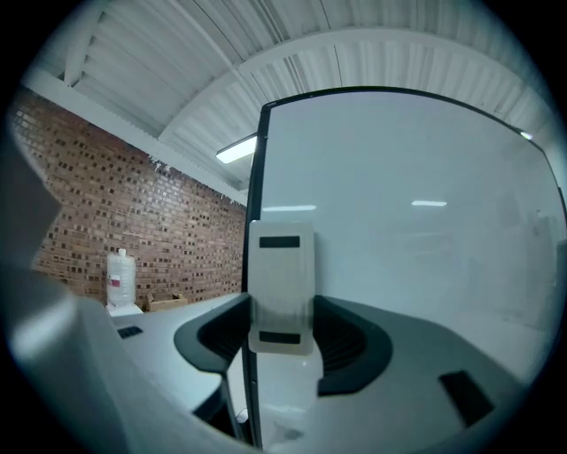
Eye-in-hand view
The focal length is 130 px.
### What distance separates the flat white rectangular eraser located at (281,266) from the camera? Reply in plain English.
From the viewpoint of this photo, the flat white rectangular eraser located at (281,266) is 9.4 cm away.

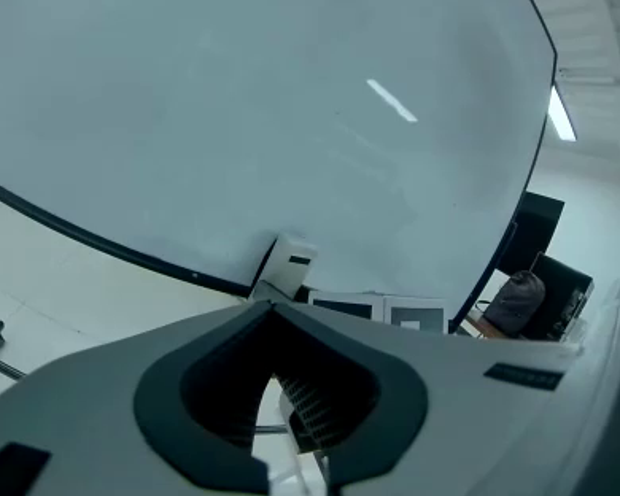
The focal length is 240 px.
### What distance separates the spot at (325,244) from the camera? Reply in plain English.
From the viewpoint of this photo, the spot at (325,244) is 35.9 cm away.

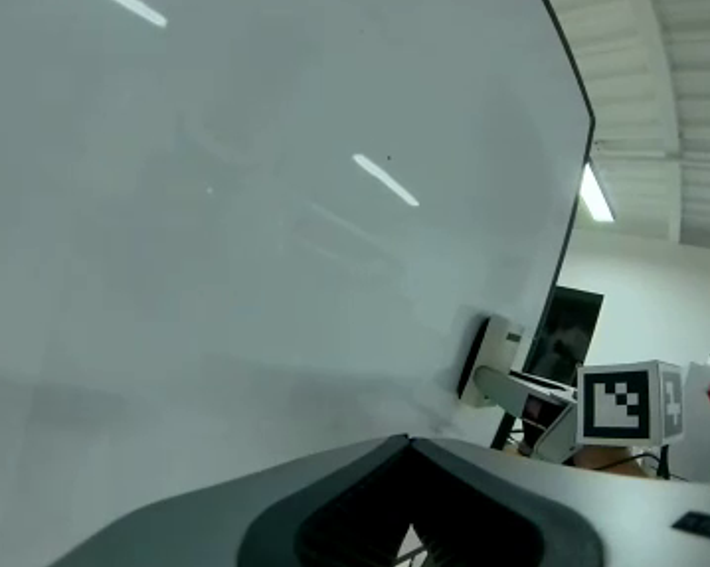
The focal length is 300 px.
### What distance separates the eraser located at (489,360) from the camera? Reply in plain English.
From the viewpoint of this photo, the eraser located at (489,360) is 31.6 cm away.

